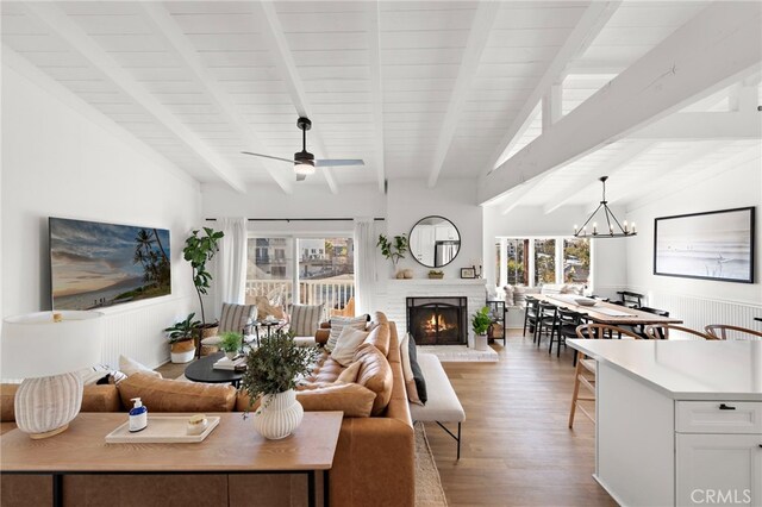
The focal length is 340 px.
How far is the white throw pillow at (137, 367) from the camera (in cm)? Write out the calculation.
Opposite edges: (119, 356), (162, 377)
True size ≈ 32.1 cm
Apparent size = √((162 - 119)² + (377 - 356)²) = 48 px
Depth = focal length × true size / apparent size = 340 × 32.1 / 48 = 227.4 cm
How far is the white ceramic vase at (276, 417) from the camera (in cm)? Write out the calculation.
Opposite edges: (279, 392), (279, 439)
True size ≈ 21.2 cm
Apparent size = 439 - 392 = 47 px
Depth = focal length × true size / apparent size = 340 × 21.2 / 47 = 153.4 cm
